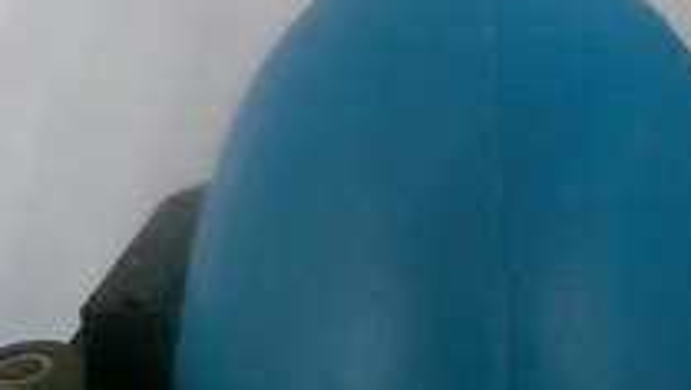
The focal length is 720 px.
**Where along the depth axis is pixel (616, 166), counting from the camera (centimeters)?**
Close to 7.1cm.

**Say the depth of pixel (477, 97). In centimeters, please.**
About 7.4cm.

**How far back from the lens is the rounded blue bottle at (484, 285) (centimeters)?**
Maybe 6.6cm.

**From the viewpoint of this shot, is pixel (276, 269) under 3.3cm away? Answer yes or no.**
No.

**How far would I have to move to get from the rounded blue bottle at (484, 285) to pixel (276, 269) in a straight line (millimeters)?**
It comes to 20mm.

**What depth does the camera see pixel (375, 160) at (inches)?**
About 2.8in.

